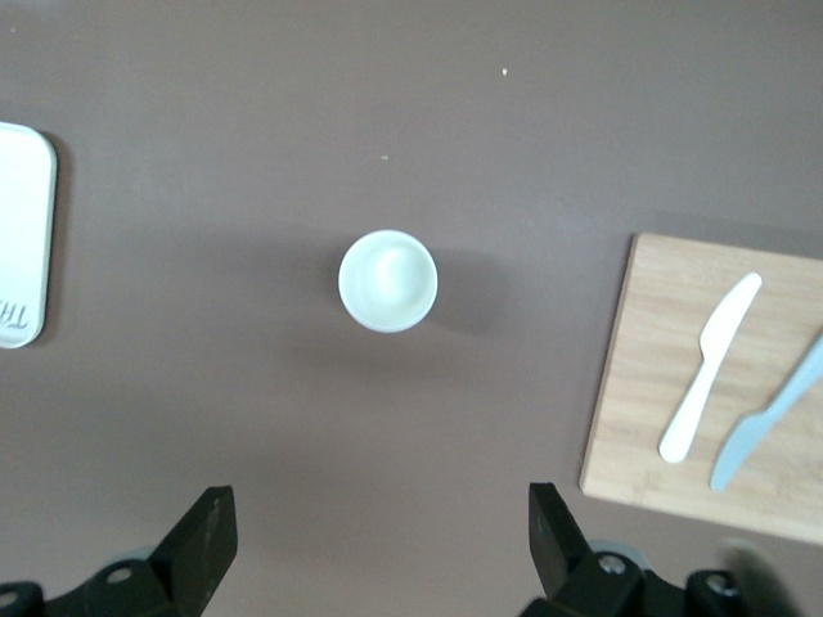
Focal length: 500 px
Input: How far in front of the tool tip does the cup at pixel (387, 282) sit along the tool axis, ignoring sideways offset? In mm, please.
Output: 268 mm
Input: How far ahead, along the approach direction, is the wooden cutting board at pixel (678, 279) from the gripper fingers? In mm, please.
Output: 261 mm
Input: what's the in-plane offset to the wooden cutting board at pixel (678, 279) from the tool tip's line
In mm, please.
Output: 237 mm to the right, 56 mm up
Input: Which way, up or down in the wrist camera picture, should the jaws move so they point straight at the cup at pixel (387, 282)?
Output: Up
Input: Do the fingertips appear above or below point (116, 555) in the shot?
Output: Above
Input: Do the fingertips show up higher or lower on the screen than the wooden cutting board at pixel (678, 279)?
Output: Lower
